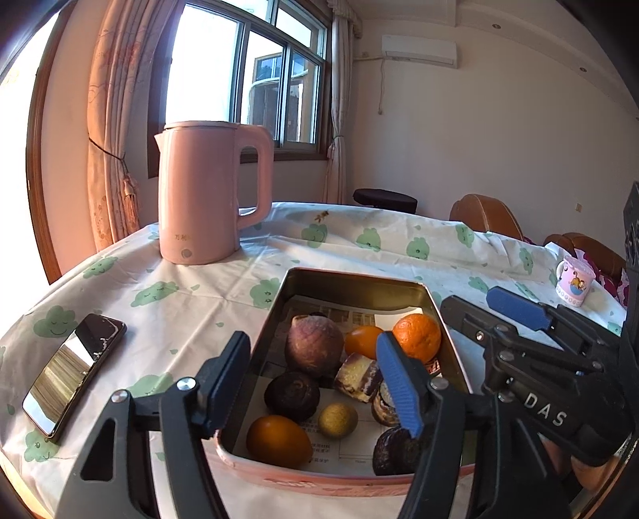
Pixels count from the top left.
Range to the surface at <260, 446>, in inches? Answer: 4.2 inches
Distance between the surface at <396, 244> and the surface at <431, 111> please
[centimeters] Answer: 235.7 centimeters
